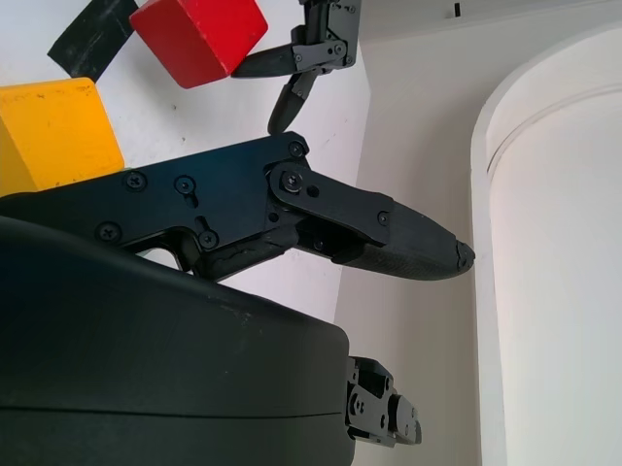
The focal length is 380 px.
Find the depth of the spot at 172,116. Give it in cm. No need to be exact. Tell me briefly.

31 centimetres, roughly.

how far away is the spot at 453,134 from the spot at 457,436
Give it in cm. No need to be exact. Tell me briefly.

76 centimetres or so.

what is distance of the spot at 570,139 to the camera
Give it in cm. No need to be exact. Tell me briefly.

Around 105 centimetres.

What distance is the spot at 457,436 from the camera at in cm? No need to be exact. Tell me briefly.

72 centimetres or so.

